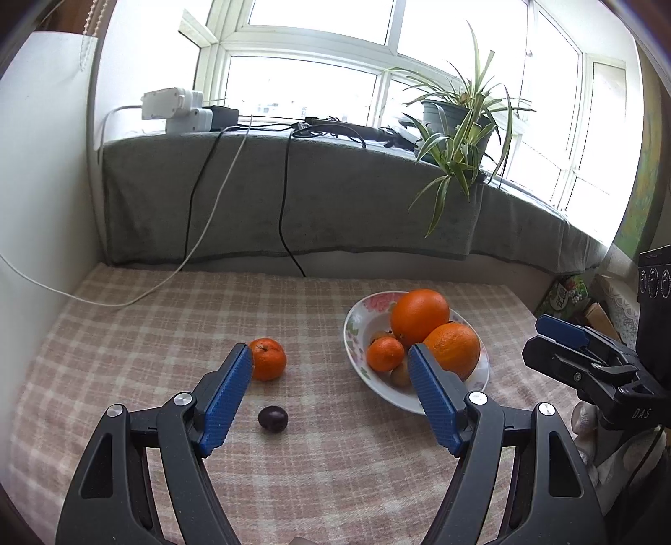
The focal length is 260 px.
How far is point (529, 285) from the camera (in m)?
0.59
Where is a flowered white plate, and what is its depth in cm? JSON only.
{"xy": [357, 330], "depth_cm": 27.7}
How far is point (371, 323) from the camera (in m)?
0.30
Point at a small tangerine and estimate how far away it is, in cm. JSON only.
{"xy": [385, 354], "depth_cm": 23.2}
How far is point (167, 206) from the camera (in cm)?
31.6
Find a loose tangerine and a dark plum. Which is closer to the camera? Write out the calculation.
Loose tangerine: pixel (267, 358), depth ≈ 22.2 cm
Dark plum: pixel (273, 418), depth ≈ 18.5 cm
Compare the depths: 18.5 < 22.2
Answer: dark plum
